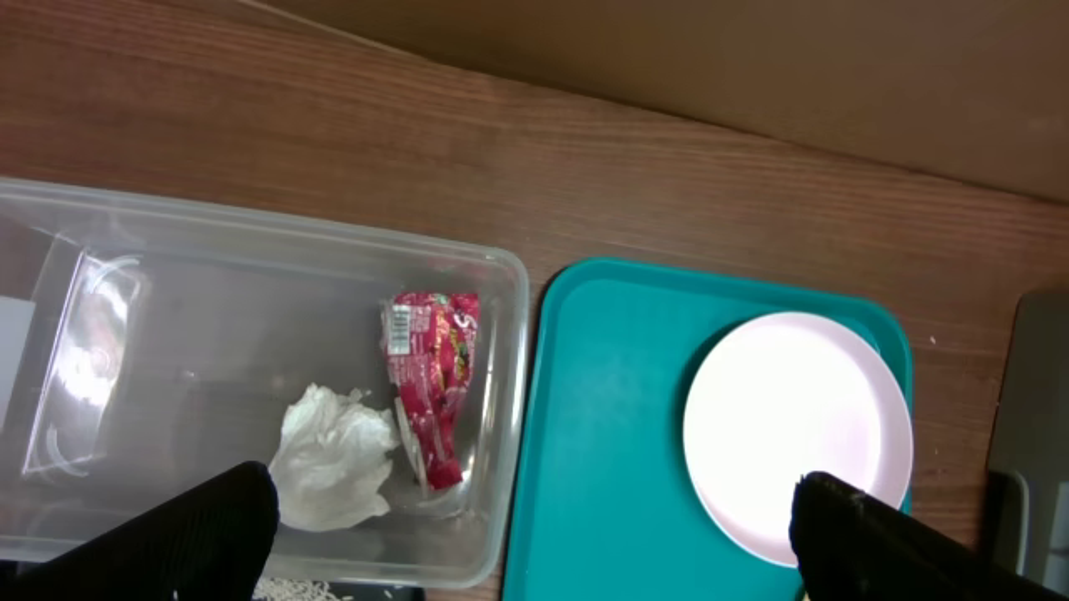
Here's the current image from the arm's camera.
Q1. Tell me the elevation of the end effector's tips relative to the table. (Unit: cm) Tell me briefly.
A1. I'd estimate 31 centimetres.

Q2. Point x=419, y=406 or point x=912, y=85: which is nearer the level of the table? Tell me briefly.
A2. It's point x=419, y=406.

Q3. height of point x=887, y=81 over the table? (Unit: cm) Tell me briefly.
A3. Its height is 11 centimetres.

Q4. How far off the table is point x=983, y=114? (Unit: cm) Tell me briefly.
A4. It's 10 centimetres up.

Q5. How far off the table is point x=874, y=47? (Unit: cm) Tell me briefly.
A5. It's 13 centimetres up.

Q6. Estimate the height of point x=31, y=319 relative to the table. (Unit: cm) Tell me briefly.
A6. Its height is 3 centimetres.

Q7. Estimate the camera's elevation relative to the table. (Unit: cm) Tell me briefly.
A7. It's 41 centimetres up.

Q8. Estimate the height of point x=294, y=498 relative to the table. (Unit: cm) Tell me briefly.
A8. Its height is 5 centimetres.

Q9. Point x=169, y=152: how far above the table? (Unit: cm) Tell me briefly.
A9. Its height is 0 centimetres.

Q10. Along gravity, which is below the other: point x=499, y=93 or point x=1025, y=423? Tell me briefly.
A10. Point x=499, y=93 is lower.

